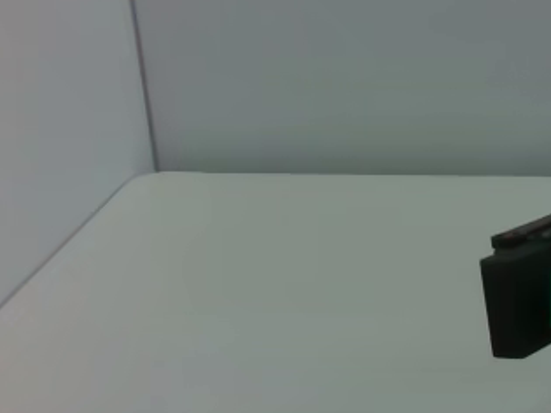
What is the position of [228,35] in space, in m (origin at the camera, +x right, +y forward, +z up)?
(-0.034, 0.784, 0.123)

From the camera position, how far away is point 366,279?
63.0cm

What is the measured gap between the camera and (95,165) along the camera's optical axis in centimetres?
74.1

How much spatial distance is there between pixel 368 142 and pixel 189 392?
1.047ft

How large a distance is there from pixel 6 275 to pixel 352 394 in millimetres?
232

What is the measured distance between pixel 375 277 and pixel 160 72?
0.878 ft

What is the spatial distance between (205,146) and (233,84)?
0.182ft

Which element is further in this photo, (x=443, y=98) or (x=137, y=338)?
(x=443, y=98)

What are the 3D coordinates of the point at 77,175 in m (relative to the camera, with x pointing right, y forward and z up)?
(-0.129, 0.718, 0.020)

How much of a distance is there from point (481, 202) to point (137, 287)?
0.796 feet

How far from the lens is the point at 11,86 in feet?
2.062

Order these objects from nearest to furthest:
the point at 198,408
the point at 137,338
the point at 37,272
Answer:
the point at 198,408 < the point at 137,338 < the point at 37,272

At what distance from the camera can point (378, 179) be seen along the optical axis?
777mm

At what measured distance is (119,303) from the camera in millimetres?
625

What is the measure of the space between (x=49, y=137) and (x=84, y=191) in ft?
0.203

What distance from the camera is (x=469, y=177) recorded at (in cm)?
76.8

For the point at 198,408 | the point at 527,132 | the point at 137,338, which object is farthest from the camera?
the point at 527,132

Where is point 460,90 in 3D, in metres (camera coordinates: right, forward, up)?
(0.133, 0.764, 0.084)

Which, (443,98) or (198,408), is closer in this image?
(198,408)

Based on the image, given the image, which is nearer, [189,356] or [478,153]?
[189,356]

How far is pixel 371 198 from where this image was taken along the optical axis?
743 millimetres

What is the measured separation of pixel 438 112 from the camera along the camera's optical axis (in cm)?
77.4

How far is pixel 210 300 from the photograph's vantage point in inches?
24.47
